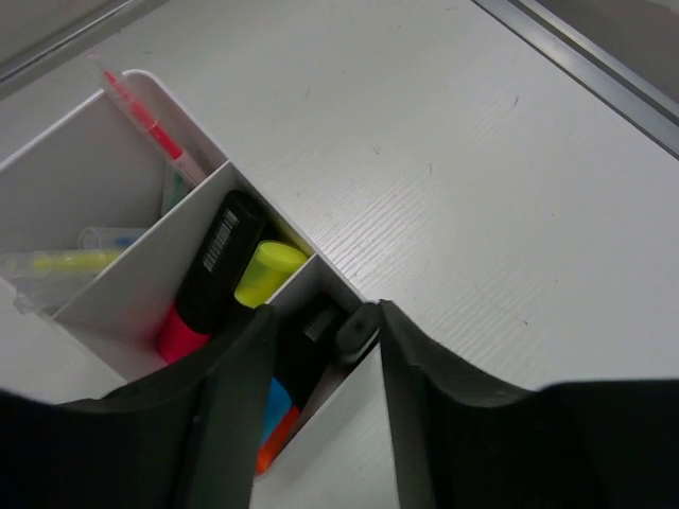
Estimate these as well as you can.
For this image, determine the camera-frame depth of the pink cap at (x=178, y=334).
218 mm or so.
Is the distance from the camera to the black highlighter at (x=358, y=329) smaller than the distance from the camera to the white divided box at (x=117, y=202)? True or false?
True.
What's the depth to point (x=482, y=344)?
About 268 mm.
